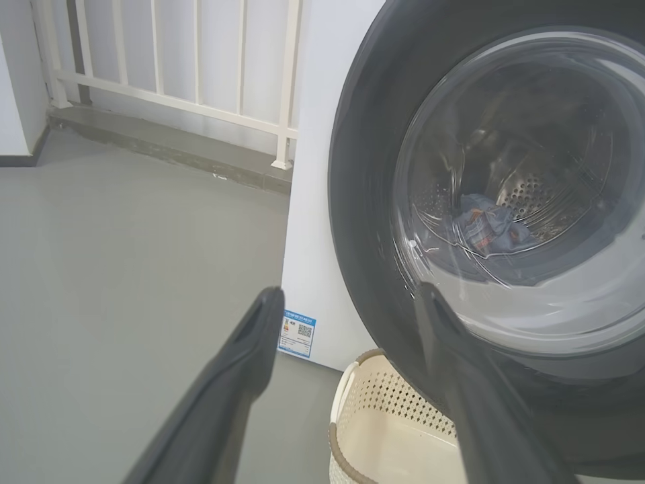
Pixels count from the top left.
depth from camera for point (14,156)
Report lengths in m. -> Approximately 1.153 metres.
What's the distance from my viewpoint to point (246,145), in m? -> Depth: 1.326 metres.
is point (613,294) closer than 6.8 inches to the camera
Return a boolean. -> False
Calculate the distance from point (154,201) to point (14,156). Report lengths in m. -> They're about 0.504 metres apart.
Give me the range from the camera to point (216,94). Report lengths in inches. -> Close to 46.8 inches.
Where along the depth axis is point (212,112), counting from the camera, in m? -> It's about 1.212 metres away.
